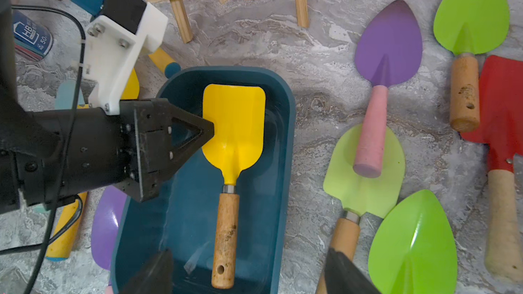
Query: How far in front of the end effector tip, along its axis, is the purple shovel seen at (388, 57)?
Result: 0.240 m
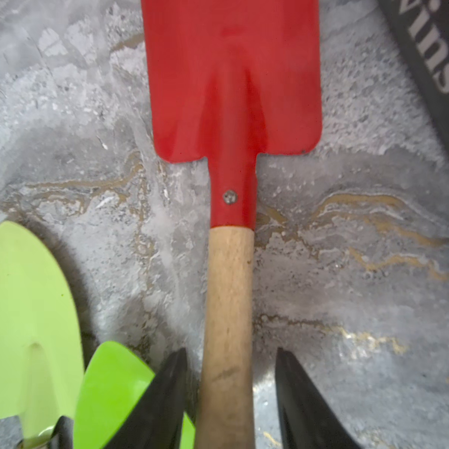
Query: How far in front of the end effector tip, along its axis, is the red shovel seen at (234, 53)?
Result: 0.057 m
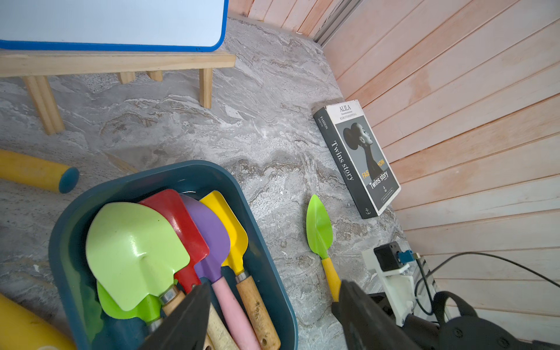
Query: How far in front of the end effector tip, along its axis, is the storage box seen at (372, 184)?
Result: 0.352 m
